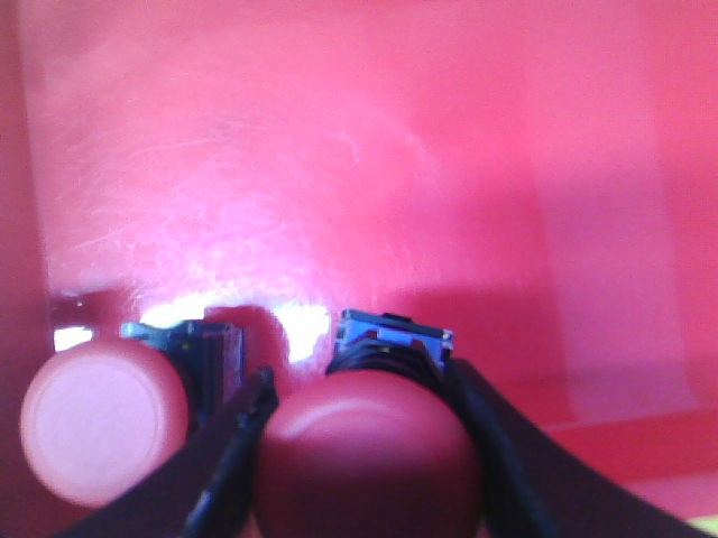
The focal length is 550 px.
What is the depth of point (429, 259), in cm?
20.5
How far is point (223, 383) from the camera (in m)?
0.176
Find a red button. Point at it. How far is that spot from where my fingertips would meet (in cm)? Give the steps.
Where the fingertips would meet: pixel (369, 407), depth ≈ 11.7 cm
Red button: pixel (106, 414), depth ≈ 12.7 cm
Ahead = object depth - fingertip depth = 12.7 - 11.7 = 1.0 cm
Right of the fingertips ≈ -6.0 cm
Down from the fingertips ≈ 0.4 cm
Total distance = √(ahead² + right² + down²) = √(1.0² + (-6.0)² + 0.4²) = 6.1 cm
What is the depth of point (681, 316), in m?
0.205
